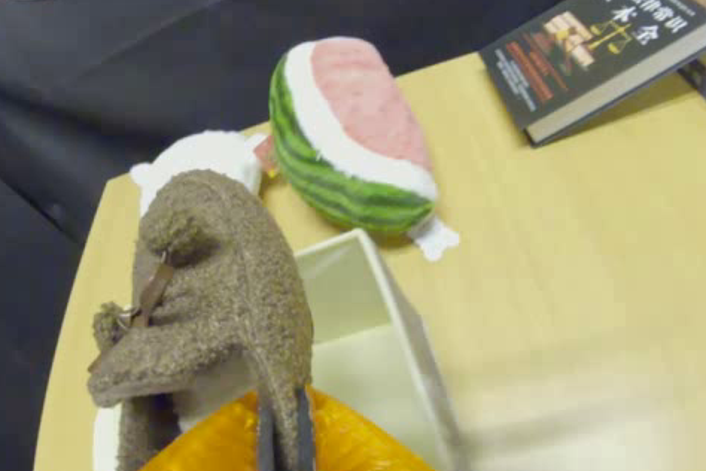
[request] Sliding the small white plush located at [215, 151] straight sideways out of the frame, which way is the longer trip, left or right?
[reply] right
[request] Turning the picture a quarter turn counterclockwise, is the plush toy located at [347, 136] then above or below the dark-covered book located at [626, 32]?
[reply] below
[request] To line the plush toy located at [347, 136] up vertically with the small white plush located at [215, 151] in the picture, must the plush toy located at [347, 136] slide to the right?
[reply] no
